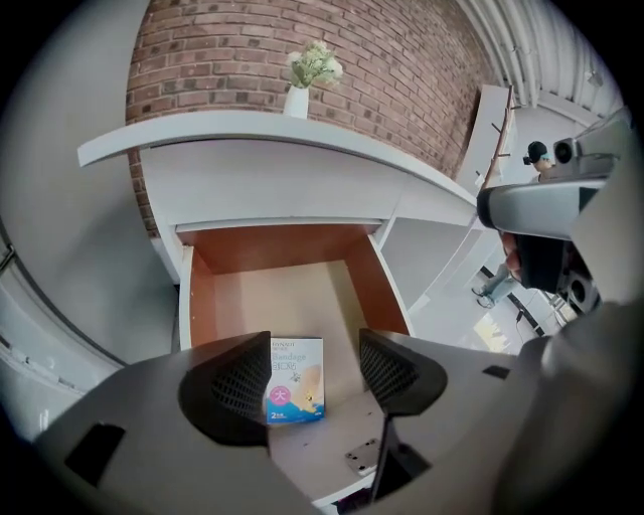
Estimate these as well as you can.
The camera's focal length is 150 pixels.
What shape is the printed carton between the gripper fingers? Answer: Rectangular
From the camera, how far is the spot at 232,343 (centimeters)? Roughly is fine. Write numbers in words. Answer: Seven centimetres
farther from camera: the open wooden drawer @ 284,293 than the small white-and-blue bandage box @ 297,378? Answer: Yep
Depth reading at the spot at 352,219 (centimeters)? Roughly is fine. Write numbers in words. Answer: Twenty-two centimetres
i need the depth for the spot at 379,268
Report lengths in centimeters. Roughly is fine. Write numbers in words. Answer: Twenty-five centimetres
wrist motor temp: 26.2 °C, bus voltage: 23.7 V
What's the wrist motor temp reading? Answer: 26.2 °C
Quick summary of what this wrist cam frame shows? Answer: A gripper with two dark fingertips is over an open drawer holding a small printed box, with a vase of flowers on the white surface above and a brick wall behind.
